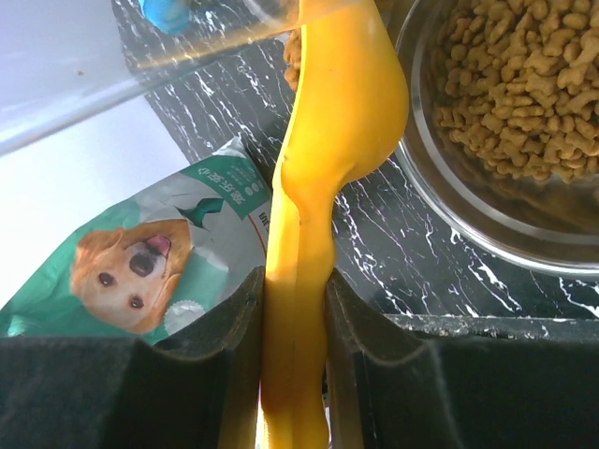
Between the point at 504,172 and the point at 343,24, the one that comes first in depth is the point at 343,24.
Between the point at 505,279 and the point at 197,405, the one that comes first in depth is the point at 197,405.
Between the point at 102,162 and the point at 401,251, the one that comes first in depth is the point at 401,251.
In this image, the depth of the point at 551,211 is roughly 164 mm.
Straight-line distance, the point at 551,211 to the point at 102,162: 954 mm.
